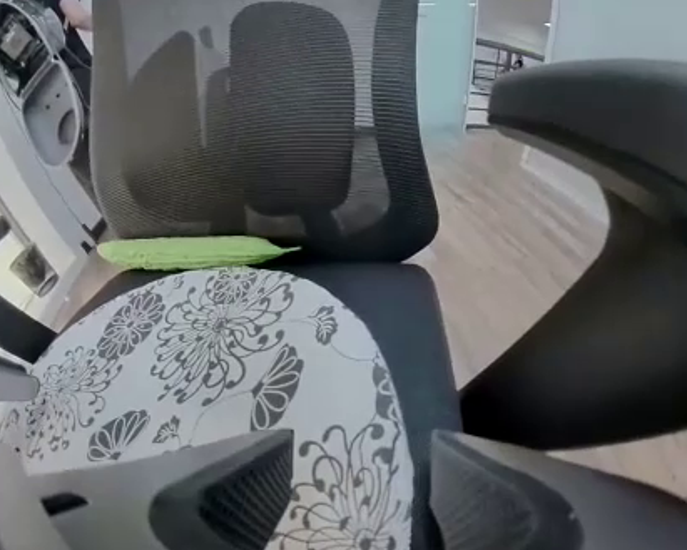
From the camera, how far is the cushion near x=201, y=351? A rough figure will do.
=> It's 8 inches away.
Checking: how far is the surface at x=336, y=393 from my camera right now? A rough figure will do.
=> Approximately 5 inches.
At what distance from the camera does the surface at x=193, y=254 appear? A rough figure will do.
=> It's roughly 13 inches from the lens.
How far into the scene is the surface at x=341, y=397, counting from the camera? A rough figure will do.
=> I'd estimate 5 inches.
